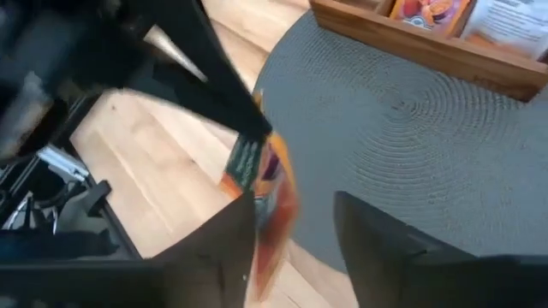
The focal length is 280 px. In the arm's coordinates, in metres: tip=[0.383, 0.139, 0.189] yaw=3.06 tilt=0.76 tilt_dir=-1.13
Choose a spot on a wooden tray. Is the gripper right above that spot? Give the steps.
Wooden tray: at (509, 74)
Where the gripper would land: (298, 202)
Offset right in the picture ≈ 0.132 m
Offset up in the picture ≈ 0.121 m
Picture right, in the arm's axes = (cos(yaw), sin(yaw)) = (cos(3.06), sin(3.06)) = (-0.997, 0.082)
Picture up, in the arm's axes = (-sin(yaw), cos(yaw)) = (-0.082, -0.997)
Move = offset right × picture right + offset up × picture up = 0.132 × (-0.997, 0.082) + 0.121 × (-0.082, -0.997) = (-0.142, -0.110) m
New position = tip + move = (0.383, 0.139) + (-0.142, -0.110) = (0.241, 0.029) m
Distance to move = √((-0.142)² + (-0.110)²) = 0.180 m
Lined up (within 0.02 m)? 0.180 ≥ 0.02, so no
